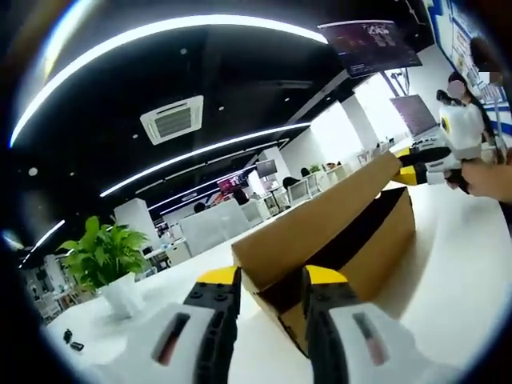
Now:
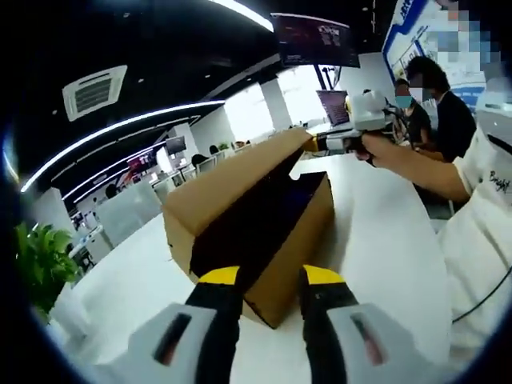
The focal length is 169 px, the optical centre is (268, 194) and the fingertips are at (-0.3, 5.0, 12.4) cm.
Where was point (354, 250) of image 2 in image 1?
[430, 273]
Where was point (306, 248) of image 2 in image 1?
[374, 273]
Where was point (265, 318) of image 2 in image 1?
[299, 340]
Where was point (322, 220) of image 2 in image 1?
[399, 242]
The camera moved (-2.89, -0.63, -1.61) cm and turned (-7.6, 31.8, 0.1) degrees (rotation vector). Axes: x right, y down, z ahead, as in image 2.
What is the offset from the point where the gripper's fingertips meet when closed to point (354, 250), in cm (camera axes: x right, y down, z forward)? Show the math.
Same point in image 1: (430, 273)
Lens distortion: too large to triangulate
Estimated depth ≈ 23.9 cm
Right of the camera ≈ 14.0 cm
Down from the camera ≈ 9.0 cm
Offset = (right, down, depth) − fingertips = (14.0, 9.0, 23.9) − (-0.3, 5.0, 12.4) = (14.3, 4.0, 11.5) cm
Between the fingers? no
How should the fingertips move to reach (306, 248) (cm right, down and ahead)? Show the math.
Same point in image 1: (374, 273)
Lens distortion: too large to triangulate
Estimated depth ≈ 22.8 cm
Right of the camera ≈ 5.4 cm
Down from the camera ≈ 7.7 cm
Offset = (right, down, depth) − fingertips = (5.4, 7.7, 22.8) − (-0.3, 5.0, 12.4) = (5.7, 2.7, 10.4) cm
Between the fingers? no
